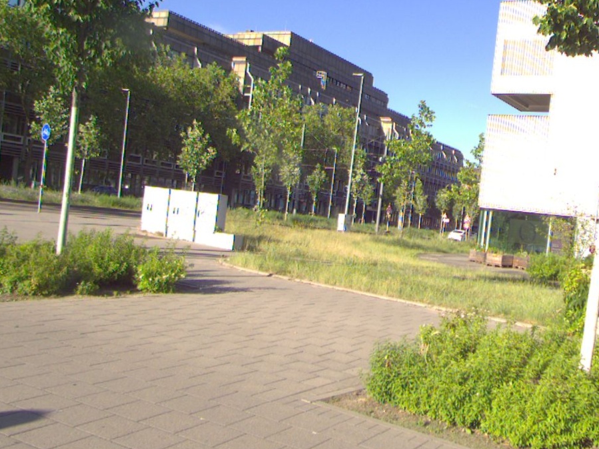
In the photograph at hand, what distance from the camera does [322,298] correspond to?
9.85m

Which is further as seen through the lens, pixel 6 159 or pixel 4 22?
pixel 6 159

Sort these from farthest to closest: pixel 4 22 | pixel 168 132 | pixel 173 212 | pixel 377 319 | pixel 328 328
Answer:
1. pixel 168 132
2. pixel 4 22
3. pixel 173 212
4. pixel 377 319
5. pixel 328 328

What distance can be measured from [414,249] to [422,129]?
903 cm

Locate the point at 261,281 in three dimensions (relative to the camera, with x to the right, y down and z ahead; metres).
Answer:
(-0.60, 0.93, 11.40)

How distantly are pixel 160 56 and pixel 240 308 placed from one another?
12.7 ft

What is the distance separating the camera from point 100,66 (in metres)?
9.60

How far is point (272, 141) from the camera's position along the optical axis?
25797 millimetres

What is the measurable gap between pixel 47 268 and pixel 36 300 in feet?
1.58

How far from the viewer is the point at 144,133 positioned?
73.1 metres

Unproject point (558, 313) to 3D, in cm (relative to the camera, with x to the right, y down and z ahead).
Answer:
(413, 137, 999)

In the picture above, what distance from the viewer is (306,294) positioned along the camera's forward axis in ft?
33.1

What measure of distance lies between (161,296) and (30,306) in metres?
1.68

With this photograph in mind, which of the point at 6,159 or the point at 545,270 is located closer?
the point at 545,270

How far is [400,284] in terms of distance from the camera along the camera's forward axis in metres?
11.3

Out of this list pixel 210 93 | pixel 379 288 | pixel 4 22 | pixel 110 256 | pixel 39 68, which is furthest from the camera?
pixel 210 93

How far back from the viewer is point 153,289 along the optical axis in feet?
29.6

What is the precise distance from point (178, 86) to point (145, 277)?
66.1 m

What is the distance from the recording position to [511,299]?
38.7 feet

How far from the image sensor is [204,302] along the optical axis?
344 inches

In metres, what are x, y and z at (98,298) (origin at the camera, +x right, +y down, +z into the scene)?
(-2.33, 0.86, 8.38)

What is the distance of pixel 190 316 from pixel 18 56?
69037 millimetres
